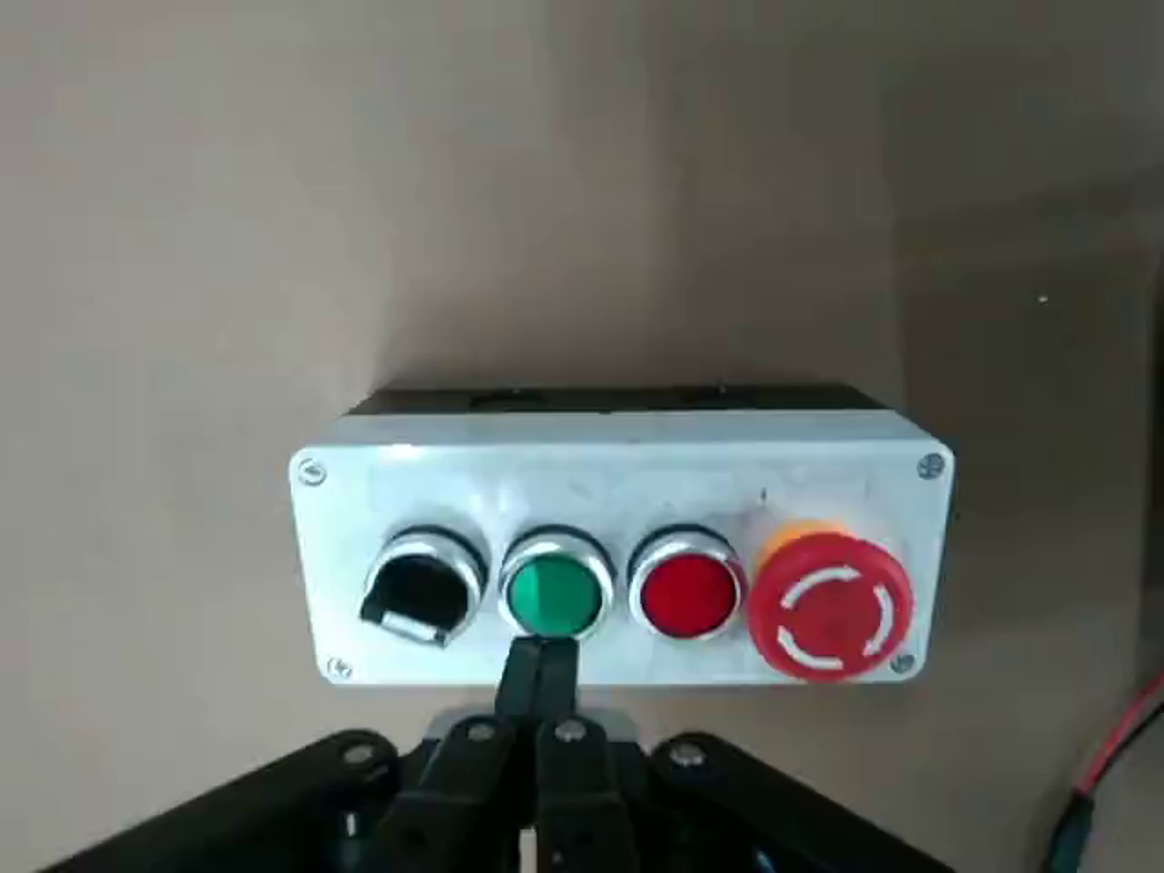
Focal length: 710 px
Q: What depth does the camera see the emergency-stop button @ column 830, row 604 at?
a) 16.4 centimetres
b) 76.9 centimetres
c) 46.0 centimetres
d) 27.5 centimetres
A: a
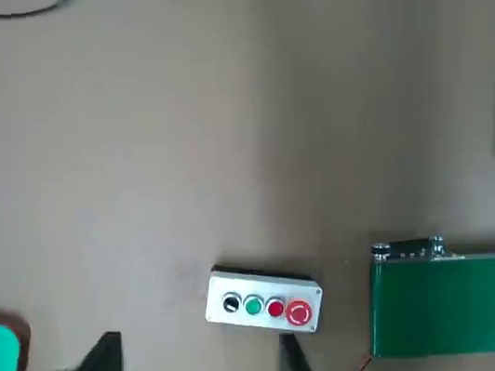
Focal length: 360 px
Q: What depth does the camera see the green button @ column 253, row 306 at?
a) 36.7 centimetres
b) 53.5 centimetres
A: b
